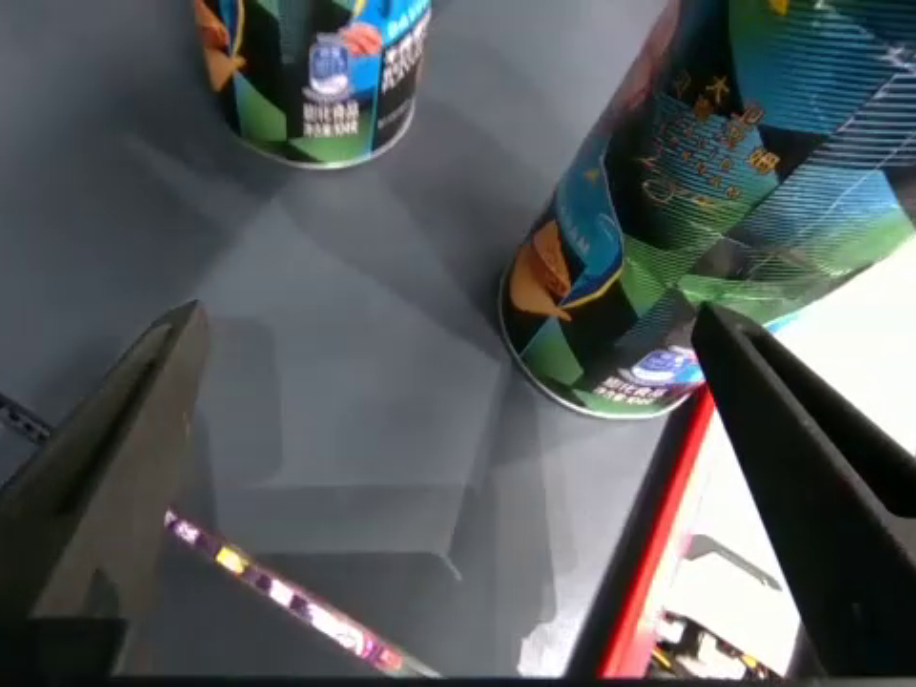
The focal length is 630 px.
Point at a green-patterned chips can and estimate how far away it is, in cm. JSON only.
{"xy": [313, 60], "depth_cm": 16.8}
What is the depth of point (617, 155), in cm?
12.4
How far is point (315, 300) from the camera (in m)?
0.188
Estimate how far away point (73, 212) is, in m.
0.191
